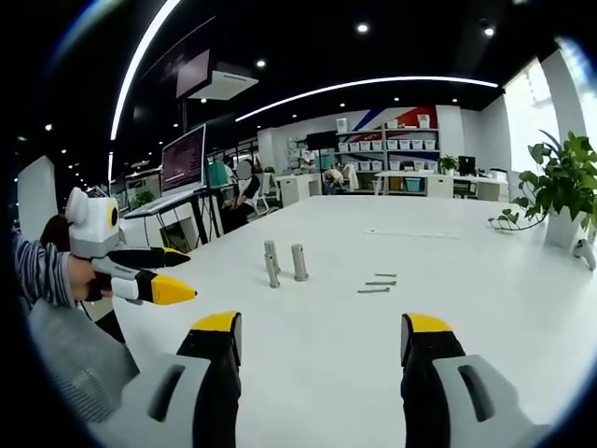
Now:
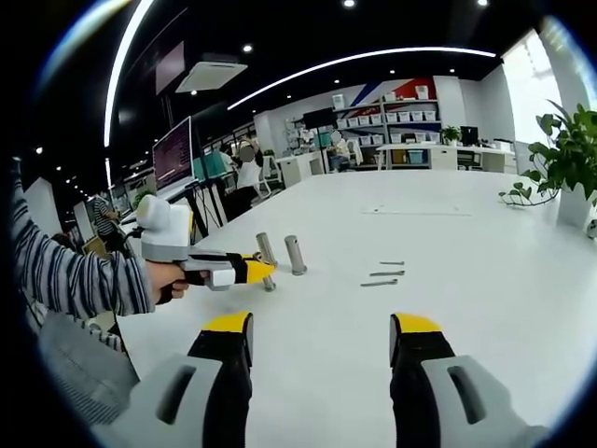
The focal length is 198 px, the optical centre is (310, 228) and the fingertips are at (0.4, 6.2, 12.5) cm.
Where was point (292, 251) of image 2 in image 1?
[297, 258]
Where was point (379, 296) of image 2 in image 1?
[373, 302]
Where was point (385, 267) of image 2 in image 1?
[379, 278]
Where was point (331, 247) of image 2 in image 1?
[331, 260]
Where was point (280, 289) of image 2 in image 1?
[282, 293]
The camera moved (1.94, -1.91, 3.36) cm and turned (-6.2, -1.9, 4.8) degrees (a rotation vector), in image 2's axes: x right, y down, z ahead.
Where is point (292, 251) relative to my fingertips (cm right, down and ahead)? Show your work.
In image 1: (297, 258)
Lens distortion: small
Corrected for the turn = (297, 258) rotated by (6.2, 1.9, -4.8) degrees = (305, 237)
Disparity in y = 237 - 251 = -14 px
Pixels from centre = 237 - 228 = 9 px
Depth = (focal length · move down - pixels from centre · move ahead) / disparity = (198 · (-1.91) - 9 · 3.36) / (-14) = (-378.18 - 30.24) / (-14) = -408.42 / (-14) = 29.2 cm
Right of the camera = (x - centre x) · depth / focal length = (292 - 310) · 29.2 / 198 = -2.7 cm
Down from the camera = (y - centre y) · depth / focal length = (251 - 228) · 29.2 / 198 = 3.4 cm
Offset = (right, down, depth) - fingertips = (-2.7, 3.4, 29.2) - (0.4, 6.2, 12.5) = (-3.1, -2.8, 16.7) cm
Would the fingertips close on that exact spot? no
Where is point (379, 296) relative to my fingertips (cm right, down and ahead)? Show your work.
In image 1: (373, 302)
Lens distortion: small
Corrected for the turn = (373, 302) rotated by (6.2, 1.9, -4.8) degrees = (383, 274)
Disparity in y = 274 - 296 = -22 px
Pixels from centre = 274 - 228 = 46 px
Depth = (focal length · move down - pixels from centre · move ahead) / disparity = (198 · (-1.91) - 46 · 3.36) / (-22) = (-378.18 - 154.56) / (-22) = -532.74 / (-22) = 24.2 cm
Right of the camera ≈ 9.1 cm
Down from the camera ≈ 9.1 cm
Offset = (right, down, depth) - fingertips = (9.1, 9.1, 24.2) - (0.4, 6.2, 12.5) = (8.7, 2.9, 11.7) cm
Would the fingertips close on that exact spot? no
